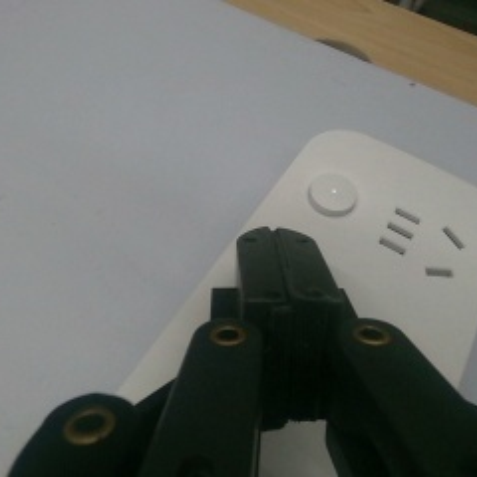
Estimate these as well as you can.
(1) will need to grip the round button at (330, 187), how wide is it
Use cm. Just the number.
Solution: 1.5
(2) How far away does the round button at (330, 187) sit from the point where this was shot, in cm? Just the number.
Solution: 13.1
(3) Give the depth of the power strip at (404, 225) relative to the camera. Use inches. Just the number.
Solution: 5.0
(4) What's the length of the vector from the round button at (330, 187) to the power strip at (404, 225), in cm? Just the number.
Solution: 2.4
